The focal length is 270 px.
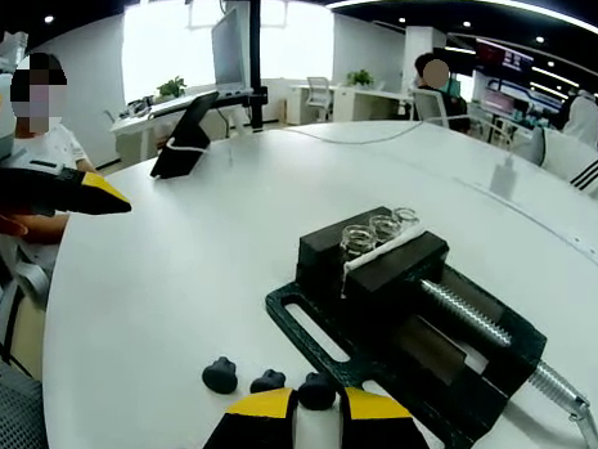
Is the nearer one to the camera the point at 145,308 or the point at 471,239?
the point at 145,308

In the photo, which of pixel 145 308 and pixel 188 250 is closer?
pixel 145 308

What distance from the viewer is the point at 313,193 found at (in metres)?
0.330

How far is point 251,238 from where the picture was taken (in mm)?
245

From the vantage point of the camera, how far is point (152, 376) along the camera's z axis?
124mm

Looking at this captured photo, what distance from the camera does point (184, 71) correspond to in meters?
3.400

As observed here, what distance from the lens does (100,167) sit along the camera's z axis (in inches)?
132.97

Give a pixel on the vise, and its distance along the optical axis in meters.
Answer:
(383, 288), 0.130 meters

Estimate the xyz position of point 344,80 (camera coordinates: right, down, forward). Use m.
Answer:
(0.809, -2.781, 4.656)

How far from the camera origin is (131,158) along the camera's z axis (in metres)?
2.340

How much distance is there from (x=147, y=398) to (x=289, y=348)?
0.298 ft

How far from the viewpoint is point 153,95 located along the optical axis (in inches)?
113.66

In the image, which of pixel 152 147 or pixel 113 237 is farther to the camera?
pixel 152 147

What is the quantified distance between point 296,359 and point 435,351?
0.076 meters

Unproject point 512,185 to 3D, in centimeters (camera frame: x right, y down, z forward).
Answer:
(33.0, -7.3, 32.9)

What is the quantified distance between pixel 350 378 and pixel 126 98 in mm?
4466

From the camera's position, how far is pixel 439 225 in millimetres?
269

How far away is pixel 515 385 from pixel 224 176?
1.305ft
